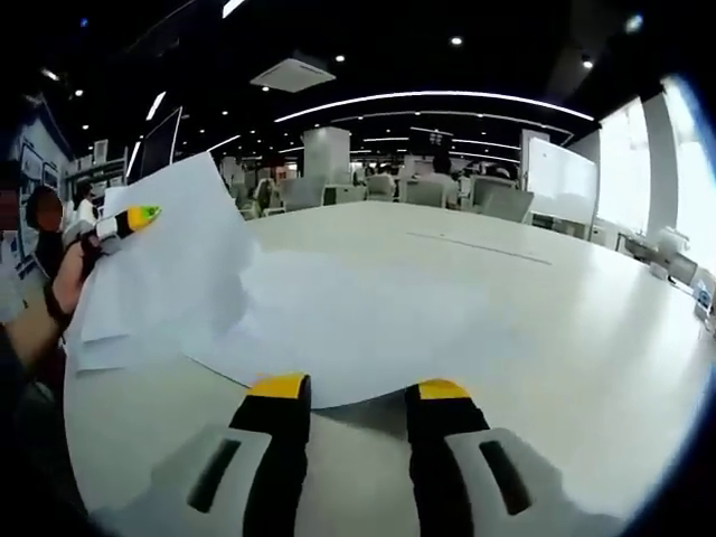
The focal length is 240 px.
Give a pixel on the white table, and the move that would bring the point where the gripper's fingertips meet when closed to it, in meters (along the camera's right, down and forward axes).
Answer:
[537,323], offset (0.159, -0.006, 0.045)

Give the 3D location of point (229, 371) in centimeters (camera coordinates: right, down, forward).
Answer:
(-8.3, 6.4, 12.5)

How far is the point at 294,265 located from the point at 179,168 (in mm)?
246

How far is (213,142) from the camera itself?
438.7 centimetres

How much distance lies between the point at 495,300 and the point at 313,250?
0.27 metres

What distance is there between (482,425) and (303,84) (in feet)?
13.33

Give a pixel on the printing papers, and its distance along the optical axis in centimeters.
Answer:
[336,323], 18.4 centimeters

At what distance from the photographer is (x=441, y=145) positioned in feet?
8.67

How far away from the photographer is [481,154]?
4667 mm

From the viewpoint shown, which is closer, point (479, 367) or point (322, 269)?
point (479, 367)

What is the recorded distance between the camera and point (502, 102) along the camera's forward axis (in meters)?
3.06

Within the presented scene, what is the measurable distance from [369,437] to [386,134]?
609.9 cm

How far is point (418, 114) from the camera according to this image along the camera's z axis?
4.57 meters

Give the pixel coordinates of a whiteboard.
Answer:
[558,185]

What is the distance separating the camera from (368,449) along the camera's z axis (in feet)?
0.28

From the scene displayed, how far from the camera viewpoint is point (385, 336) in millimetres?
169

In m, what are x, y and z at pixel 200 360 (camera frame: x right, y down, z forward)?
(-0.110, 0.062, 0.128)

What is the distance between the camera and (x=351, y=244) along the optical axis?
399 mm

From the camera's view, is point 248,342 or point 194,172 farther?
point 194,172

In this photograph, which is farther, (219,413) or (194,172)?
(194,172)
